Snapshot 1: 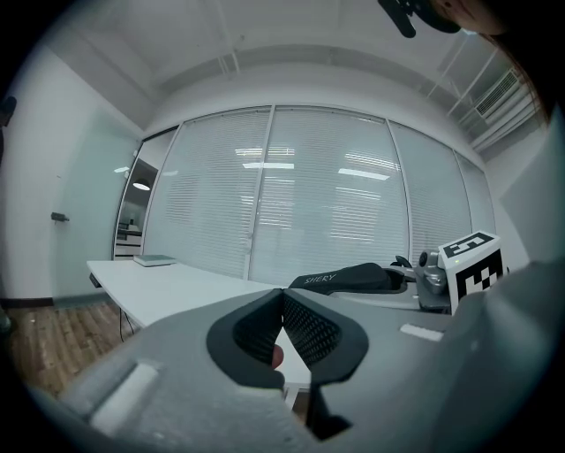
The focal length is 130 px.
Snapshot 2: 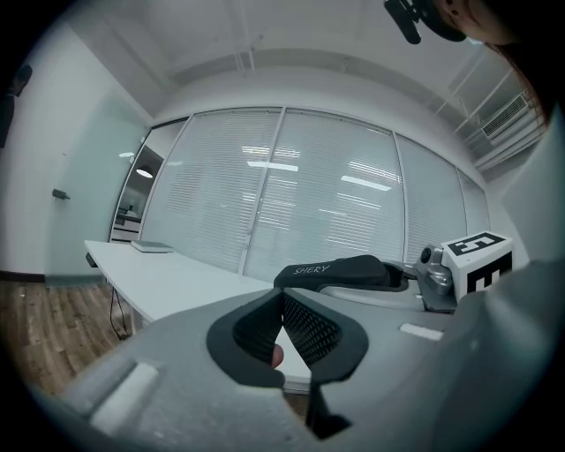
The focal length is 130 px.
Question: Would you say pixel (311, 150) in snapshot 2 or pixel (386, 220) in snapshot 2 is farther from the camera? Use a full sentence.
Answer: Of the two, pixel (311, 150) in snapshot 2 and pixel (386, 220) in snapshot 2, the farther is pixel (311, 150) in snapshot 2.

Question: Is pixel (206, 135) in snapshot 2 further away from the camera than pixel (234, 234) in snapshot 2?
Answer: Yes

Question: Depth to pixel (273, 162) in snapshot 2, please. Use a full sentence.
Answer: Pixel (273, 162) in snapshot 2 has a depth from the camera of 955 millimeters.

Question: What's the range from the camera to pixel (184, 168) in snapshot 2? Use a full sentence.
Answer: Seen from the camera, pixel (184, 168) in snapshot 2 lies at a depth of 1011 millimeters.

